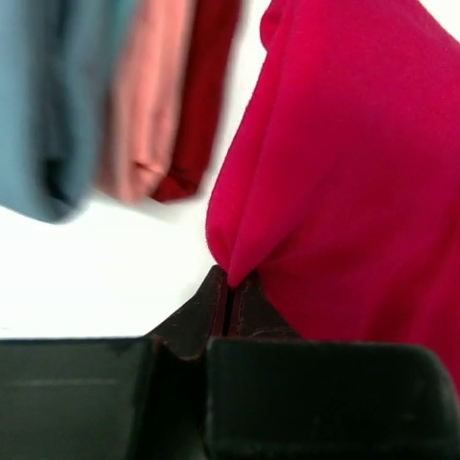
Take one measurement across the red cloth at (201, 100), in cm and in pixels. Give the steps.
True size ≈ 2.5 cm
Opposite edges: (183, 97), (220, 105)
Apparent size = √((220 - 183)² + (105 - 97)²) = 38 px
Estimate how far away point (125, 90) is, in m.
0.207
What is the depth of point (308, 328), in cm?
15.8
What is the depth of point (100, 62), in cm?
18.8
